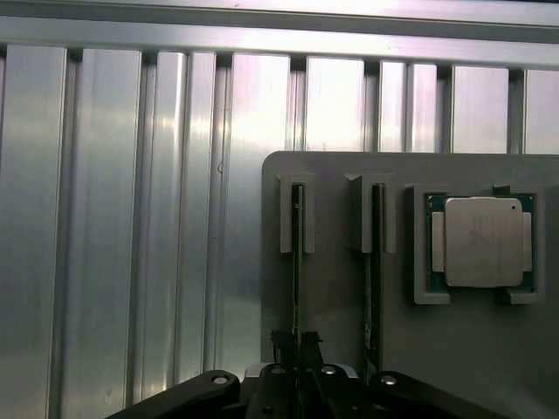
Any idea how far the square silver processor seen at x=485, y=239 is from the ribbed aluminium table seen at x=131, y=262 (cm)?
~17.6 centimeters
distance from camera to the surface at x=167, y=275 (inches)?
~7.1 inches
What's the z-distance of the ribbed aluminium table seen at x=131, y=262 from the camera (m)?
~0.179 meters
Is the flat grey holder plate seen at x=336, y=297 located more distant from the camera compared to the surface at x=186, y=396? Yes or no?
yes
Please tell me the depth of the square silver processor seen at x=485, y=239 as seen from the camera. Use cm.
~16.2 centimeters
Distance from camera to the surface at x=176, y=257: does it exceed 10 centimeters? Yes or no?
yes
